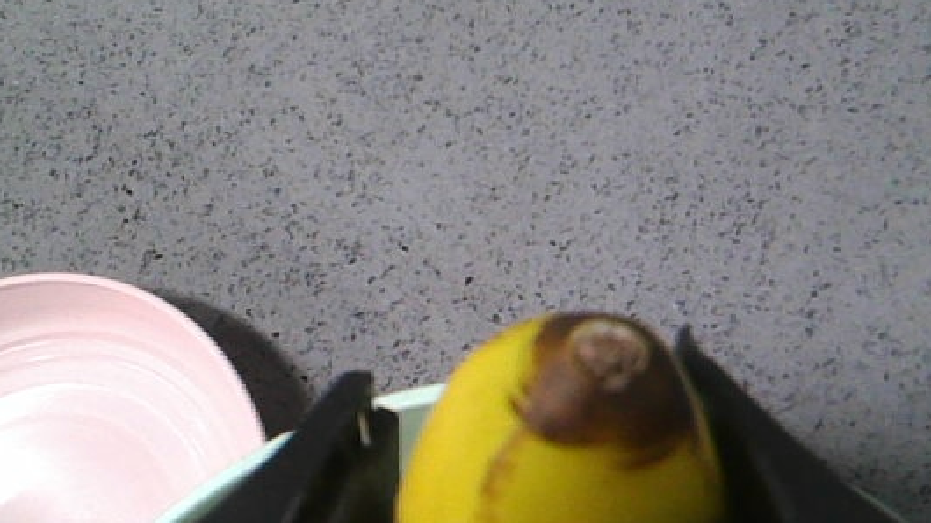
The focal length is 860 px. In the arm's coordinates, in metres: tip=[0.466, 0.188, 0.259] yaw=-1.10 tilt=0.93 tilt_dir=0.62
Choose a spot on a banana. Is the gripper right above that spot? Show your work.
Banana: pixel (562, 492)
Going straight down, the gripper lands at: (535, 432)
Gap right in the image ≈ 0.010 m
Gap up in the image ≈ -0.016 m
Image right, in the arm's axes = (cos(yaw), sin(yaw)) = (cos(-1.10), sin(-1.10)) = (0.454, -0.891)
Image up, in the arm's axes = (-sin(yaw), cos(yaw)) = (0.891, 0.454)
Move = gap right · image right + gap up · image up = 0.010 · (0.454, -0.891) + (-0.016) · (0.891, 0.454) = (-0.010, -0.016) m
Goal = tip + move = (0.466, 0.188) + (-0.010, -0.016) = (0.456, 0.172) m
Distance to move = √((-0.010)² + (-0.016)²) = 0.019 m
Lined up (within 0.02 m)? 0.019 < 0.02, so yes
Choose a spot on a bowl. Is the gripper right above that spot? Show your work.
Bowl: pixel (102, 408)
Going straight down, the gripper lands at: (535, 432)
Gap right in the image ≈ -0.163 m
Gap up in the image ≈ 0.056 m
Image right, in the arm's axes = (cos(yaw), sin(yaw)) = (cos(-1.10), sin(-1.10)) = (0.454, -0.891)
Image up, in the arm's axes = (-sin(yaw), cos(yaw)) = (0.891, 0.454)
Move = gap right · image right + gap up · image up = -0.163 · (0.454, -0.891) + 0.056 · (0.891, 0.454) = (-0.024, 0.171) m
Goal = tip + move = (0.466, 0.188) + (-0.024, 0.171) = (0.442, 0.359) m
Distance to move = √((-0.024)² + 0.171²) = 0.173 m
Lined up (within 0.02 m)? 0.173 ≥ 0.02, so no
